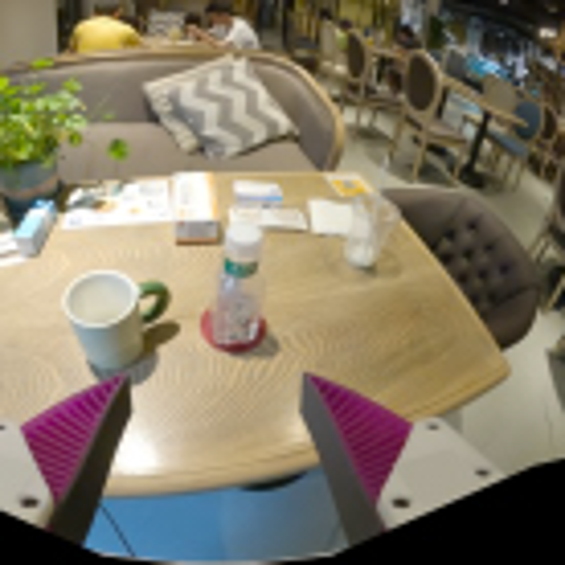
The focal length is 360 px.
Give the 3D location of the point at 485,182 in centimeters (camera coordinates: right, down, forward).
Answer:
(195.3, -85.5, 286.6)

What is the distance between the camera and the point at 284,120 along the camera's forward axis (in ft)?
4.497

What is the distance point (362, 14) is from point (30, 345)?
22.907 feet

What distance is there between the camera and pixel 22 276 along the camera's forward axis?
0.460 meters

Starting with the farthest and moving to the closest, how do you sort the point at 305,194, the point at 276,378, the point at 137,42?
the point at 137,42
the point at 305,194
the point at 276,378

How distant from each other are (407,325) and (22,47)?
2967mm

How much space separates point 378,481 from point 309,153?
1.425 metres

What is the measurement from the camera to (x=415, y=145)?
326.4 cm

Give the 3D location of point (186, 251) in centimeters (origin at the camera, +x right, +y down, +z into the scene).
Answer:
(-15.7, -5.0, 57.1)

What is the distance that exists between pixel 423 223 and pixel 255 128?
736 millimetres

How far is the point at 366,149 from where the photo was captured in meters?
2.976

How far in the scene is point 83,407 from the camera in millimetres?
112

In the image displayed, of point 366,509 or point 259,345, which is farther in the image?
point 259,345

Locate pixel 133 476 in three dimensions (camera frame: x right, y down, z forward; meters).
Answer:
(-0.144, 0.210, 0.311)

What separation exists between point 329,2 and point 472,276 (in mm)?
6182

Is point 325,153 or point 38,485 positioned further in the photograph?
point 325,153

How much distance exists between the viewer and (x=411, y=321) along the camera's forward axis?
540 millimetres

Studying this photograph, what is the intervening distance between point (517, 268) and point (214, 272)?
31.00 inches

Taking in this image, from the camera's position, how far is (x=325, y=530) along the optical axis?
0.873 metres

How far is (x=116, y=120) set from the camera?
4.454ft

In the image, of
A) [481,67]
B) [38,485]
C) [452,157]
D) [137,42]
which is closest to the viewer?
[38,485]

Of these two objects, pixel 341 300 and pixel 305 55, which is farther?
pixel 305 55

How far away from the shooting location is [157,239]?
580 millimetres
